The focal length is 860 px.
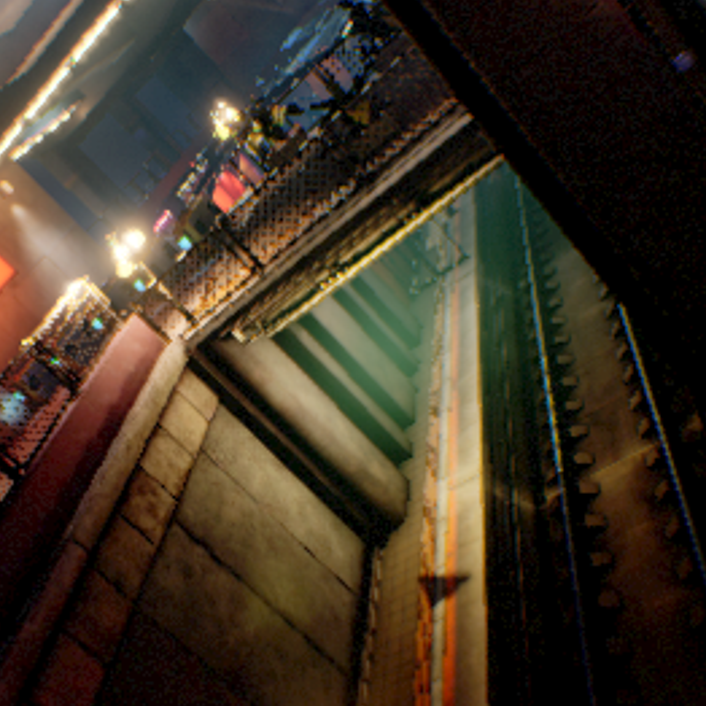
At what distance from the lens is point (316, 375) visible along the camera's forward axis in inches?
781

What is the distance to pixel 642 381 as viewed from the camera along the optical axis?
61.0 ft

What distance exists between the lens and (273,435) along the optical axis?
17.3 metres

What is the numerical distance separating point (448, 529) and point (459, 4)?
33.9 feet

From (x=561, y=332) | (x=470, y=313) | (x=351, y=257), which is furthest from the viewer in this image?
(x=470, y=313)

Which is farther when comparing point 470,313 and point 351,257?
point 470,313

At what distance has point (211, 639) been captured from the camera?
512 inches

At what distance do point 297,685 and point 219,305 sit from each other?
23.2ft

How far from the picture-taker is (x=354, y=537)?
18.2 metres

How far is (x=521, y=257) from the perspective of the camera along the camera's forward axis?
28.1 meters

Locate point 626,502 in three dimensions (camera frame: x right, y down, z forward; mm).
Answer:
(4899, 2838, 16658)

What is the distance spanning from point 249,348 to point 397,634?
6.24 m

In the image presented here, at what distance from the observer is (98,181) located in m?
61.3

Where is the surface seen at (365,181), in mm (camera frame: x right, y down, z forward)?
(105, -2803, 15175)

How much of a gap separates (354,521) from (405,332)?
27.1ft

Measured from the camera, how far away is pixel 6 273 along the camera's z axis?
1039 inches

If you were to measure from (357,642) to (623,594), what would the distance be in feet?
15.6

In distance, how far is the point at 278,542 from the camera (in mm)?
15930

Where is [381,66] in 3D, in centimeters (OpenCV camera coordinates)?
(51, -681, 2220)

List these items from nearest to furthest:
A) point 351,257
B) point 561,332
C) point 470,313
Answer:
point 351,257, point 561,332, point 470,313

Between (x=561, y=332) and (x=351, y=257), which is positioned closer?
(x=351, y=257)

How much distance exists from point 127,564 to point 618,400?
11396 mm
